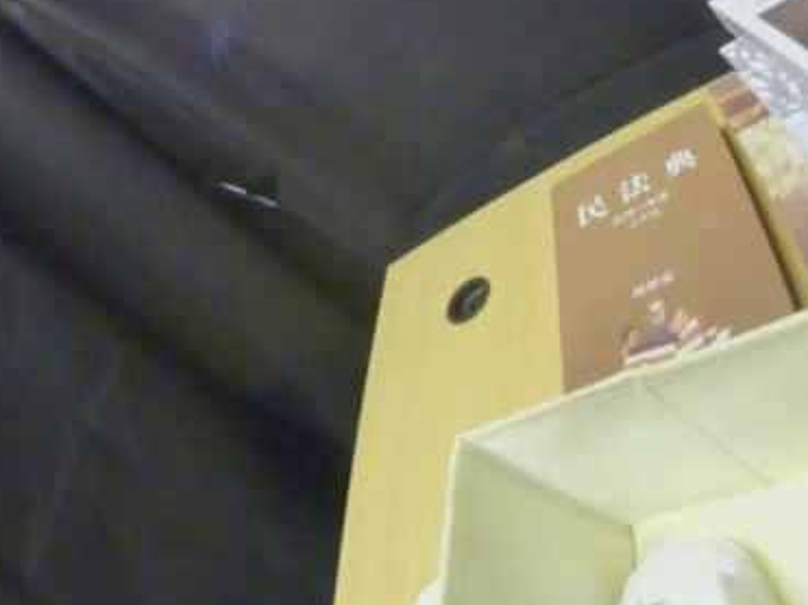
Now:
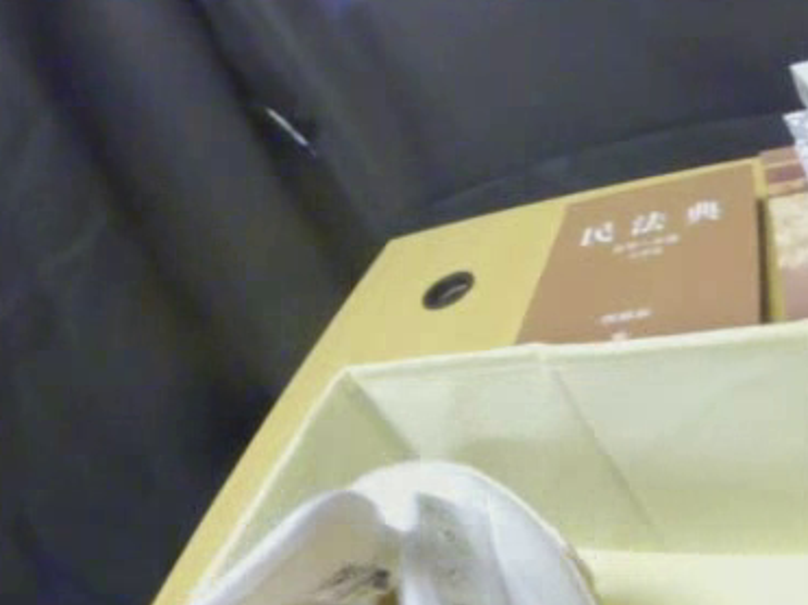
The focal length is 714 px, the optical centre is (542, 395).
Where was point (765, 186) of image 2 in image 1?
[725, 119]
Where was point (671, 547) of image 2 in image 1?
[785, 482]
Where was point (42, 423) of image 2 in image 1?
[152, 541]
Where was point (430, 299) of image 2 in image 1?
[454, 312]
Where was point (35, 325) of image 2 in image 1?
[104, 456]
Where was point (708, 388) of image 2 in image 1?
[782, 360]
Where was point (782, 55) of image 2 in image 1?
out of view
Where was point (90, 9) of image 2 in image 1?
[9, 149]
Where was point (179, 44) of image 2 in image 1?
[110, 151]
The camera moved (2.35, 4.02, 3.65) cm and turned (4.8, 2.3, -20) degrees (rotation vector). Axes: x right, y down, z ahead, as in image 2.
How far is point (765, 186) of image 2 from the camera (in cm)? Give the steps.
Same point in image 1: (725, 119)
Lens distortion: too large to triangulate
Depth by eye ≈ 51.8 cm
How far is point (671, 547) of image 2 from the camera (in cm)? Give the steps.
Same point in image 1: (785, 482)
Lens distortion: too large to triangulate
Depth by eye ≈ 32.8 cm
